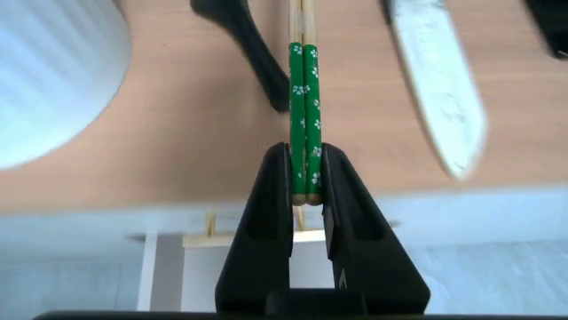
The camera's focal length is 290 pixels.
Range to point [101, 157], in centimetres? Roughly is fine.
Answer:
Roughly 21 cm
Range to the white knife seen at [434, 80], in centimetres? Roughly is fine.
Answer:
Roughly 23 cm
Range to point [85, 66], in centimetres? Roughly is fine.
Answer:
Roughly 19 cm
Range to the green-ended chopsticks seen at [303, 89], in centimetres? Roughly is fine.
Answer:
Roughly 13 cm
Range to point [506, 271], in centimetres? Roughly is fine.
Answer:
Roughly 90 cm
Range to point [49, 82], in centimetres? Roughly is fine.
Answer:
Roughly 17 cm
